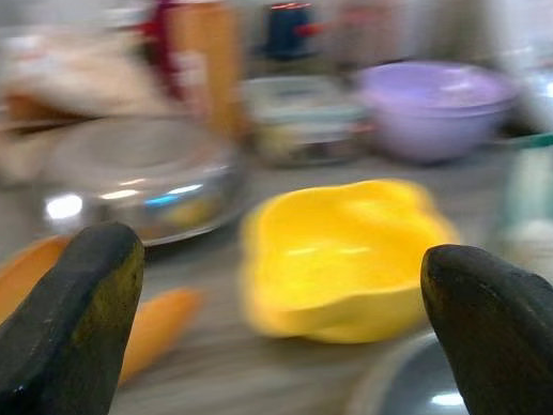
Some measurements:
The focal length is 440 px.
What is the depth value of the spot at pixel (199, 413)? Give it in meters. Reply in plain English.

The spot at pixel (199, 413) has a depth from the camera of 0.199 m.

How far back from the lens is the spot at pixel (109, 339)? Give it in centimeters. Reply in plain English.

In this image, the depth of the spot at pixel (109, 339) is roughly 7.6 cm.

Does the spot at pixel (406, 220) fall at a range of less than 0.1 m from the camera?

no

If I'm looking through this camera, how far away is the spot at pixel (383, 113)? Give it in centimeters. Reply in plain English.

The z-distance from the camera to the spot at pixel (383, 113) is 43.2 cm.

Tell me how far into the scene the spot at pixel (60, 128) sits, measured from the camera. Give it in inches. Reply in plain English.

The distance between the lens and the spot at pixel (60, 128) is 15.8 in.

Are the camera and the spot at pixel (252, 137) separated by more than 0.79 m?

no

